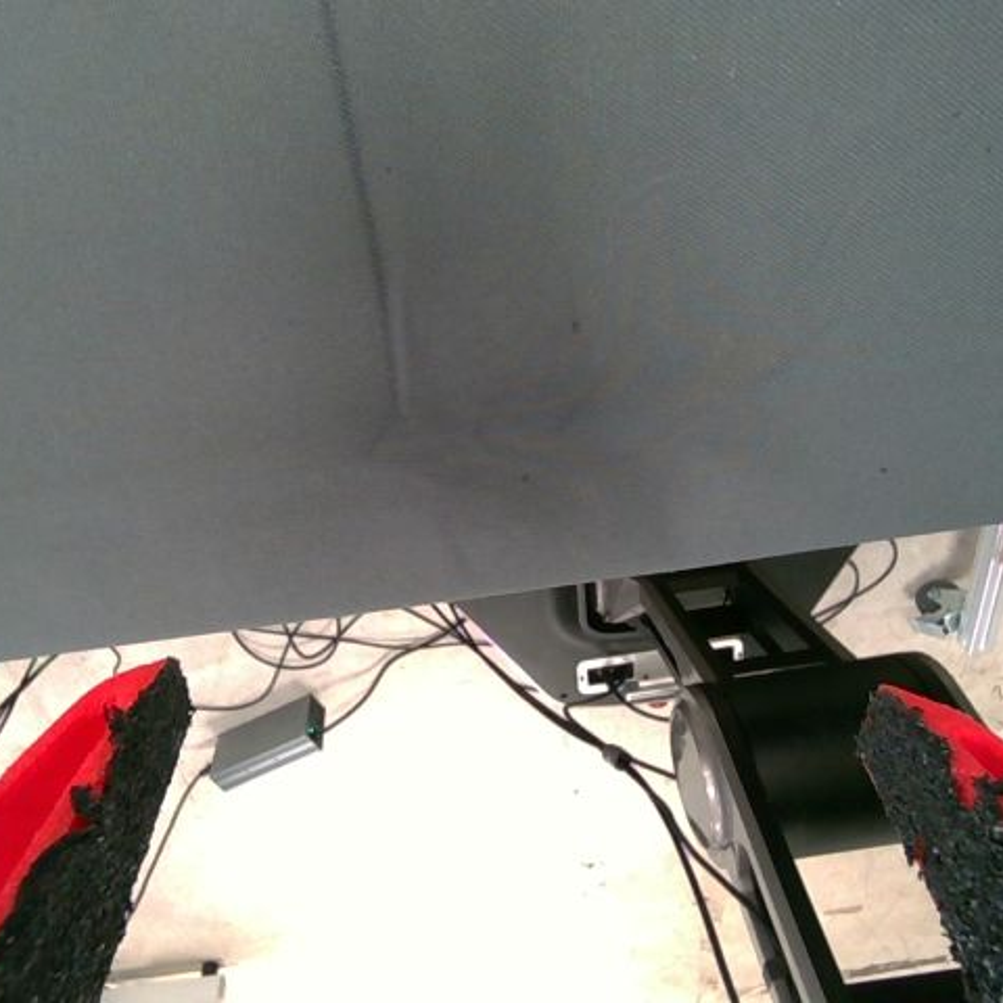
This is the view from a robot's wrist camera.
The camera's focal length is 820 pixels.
Estimate the actual length of the small grey box near (274, 740). (in metres) A rough figure will do. Return JSON.
=> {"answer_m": 0.2}
